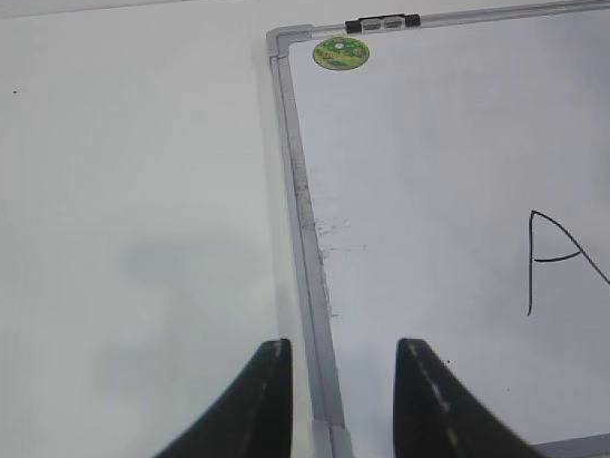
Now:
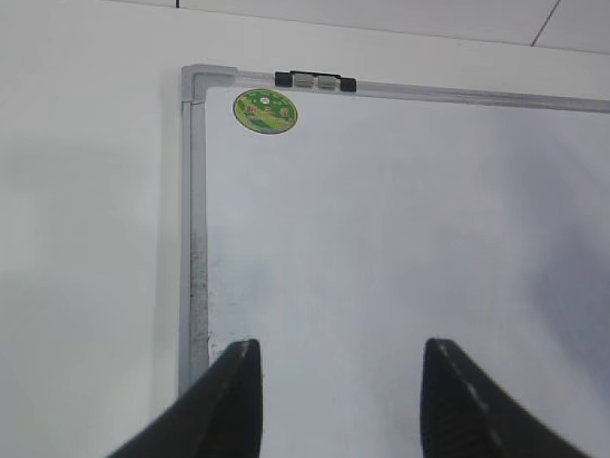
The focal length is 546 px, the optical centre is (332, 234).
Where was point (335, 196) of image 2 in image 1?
[412, 108]
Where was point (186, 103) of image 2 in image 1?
[273, 57]
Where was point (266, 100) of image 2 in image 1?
[340, 45]
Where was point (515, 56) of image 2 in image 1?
out of view
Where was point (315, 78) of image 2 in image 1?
[381, 20]
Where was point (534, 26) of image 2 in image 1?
out of view
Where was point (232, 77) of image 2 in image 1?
[308, 33]
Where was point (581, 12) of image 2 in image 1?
out of view
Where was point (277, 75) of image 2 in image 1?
[347, 24]
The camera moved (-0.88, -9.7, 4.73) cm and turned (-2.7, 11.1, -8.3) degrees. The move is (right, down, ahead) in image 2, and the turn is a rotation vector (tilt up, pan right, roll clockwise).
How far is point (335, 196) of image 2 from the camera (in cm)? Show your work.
In image 1: (412, 108)
Lens distortion: small
With the camera's turn undone = (412, 108) rotated by (2.7, -11.1, 8.3) degrees = (325, 88)
Parallax in y = 88 - 196 = -108 px
Pixels from centre = 88 - 234 = -146 px
Depth = (focal length * move down - pixels from centre * move ahead) / parallax = (546 * (-9.7) - (-146) * 4.73) / (-108) = (-5296.2 - (-690.58)) / (-108) = -4605.62 / (-108) = 42.6 cm
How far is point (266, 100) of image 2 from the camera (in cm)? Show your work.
In image 1: (340, 45)
Lens distortion: small
With the camera's turn undone = (340, 45) rotated by (2.7, -11.1, 8.3) degrees = (263, 9)
Parallax in y = 9 - 100 = -91 px
Pixels from centre = 9 - 234 = -225 px
Depth = (focal length * move down - pixels from centre * move ahead) / parallax = (546 * (-9.7) - (-225) * 4.73) / (-91) = (-5296.2 - (-1064.25)) / (-91) = -4231.95 / (-91) = 46.5 cm
